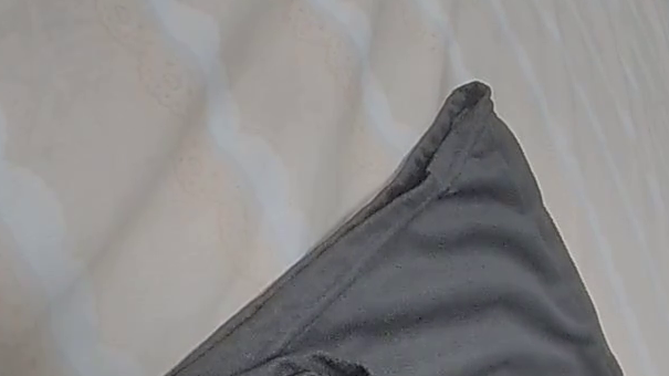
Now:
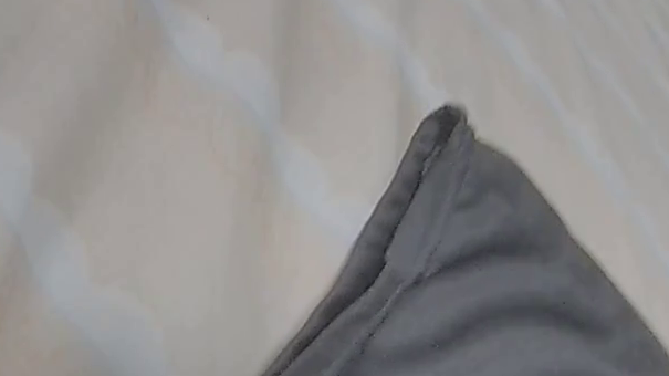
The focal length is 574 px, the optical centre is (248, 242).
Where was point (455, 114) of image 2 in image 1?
[481, 90]
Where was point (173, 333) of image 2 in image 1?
[291, 180]
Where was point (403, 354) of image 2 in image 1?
[426, 240]
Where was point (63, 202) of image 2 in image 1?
[231, 71]
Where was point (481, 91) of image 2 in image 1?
[496, 81]
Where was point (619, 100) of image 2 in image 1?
[589, 119]
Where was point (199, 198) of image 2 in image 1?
[315, 95]
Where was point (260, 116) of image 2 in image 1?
[356, 52]
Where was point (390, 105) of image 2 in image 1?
[436, 72]
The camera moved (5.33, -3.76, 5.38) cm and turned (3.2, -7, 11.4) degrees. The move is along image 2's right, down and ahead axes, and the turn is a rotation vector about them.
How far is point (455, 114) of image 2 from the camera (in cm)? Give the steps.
Match in image 1: (481, 90)
Lens distortion: too large to triangulate
Estimated depth ≈ 20.0 cm
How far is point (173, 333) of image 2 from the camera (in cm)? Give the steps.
Match in image 1: (291, 180)
Lens distortion: small
With the camera's turn undone = (291, 180) rotated by (-3.2, 7, -11.4) degrees = (352, 197)
Disparity in x = 352 - 173 = 179 px
Pixels from centre = 352 - 248 = 104 px
Depth = (focal length · move right - pixels from centre · move ahead) / disparity = (574 · 5.33 - 104 · 5.38) / 179 = (3059.42 - 559.52) / 179 = 2499.9 / 179 = 14.0 cm
